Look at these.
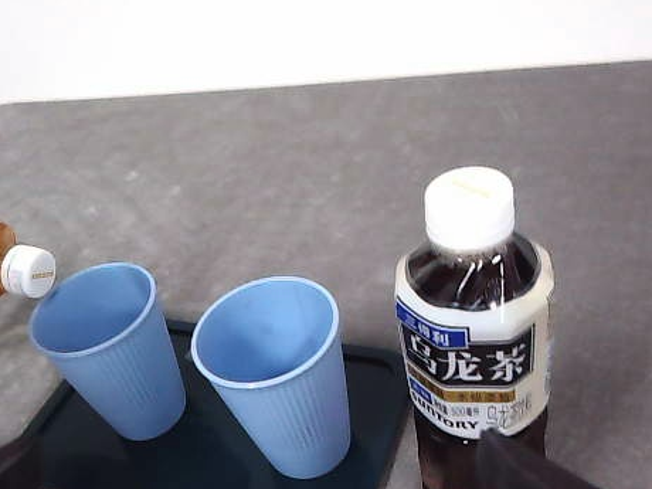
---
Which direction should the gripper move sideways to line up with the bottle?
right
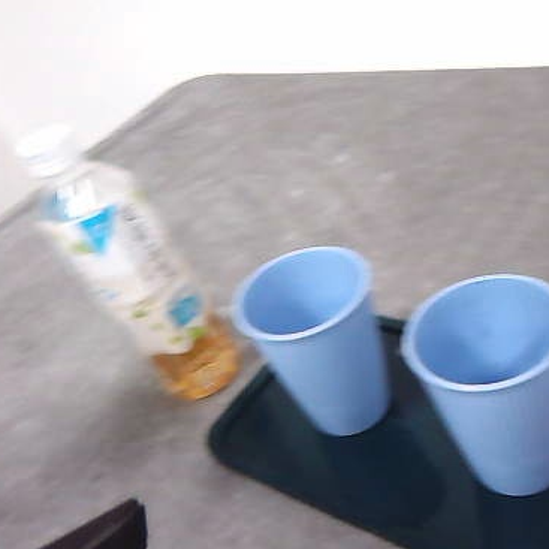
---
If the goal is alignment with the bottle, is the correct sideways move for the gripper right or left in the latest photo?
left
